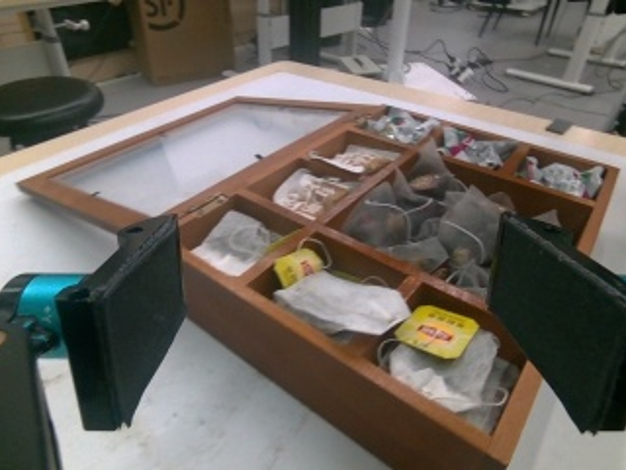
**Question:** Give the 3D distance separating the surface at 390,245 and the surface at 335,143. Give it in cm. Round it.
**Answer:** 13 cm.

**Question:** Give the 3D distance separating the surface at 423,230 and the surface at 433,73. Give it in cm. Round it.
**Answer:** 243 cm.

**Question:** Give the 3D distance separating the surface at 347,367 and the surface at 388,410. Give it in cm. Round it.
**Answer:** 2 cm.

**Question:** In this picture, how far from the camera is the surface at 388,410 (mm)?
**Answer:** 166 mm.

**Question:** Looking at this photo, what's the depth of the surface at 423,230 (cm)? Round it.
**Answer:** 26 cm.

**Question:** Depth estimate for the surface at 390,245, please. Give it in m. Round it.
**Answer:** 0.24 m.

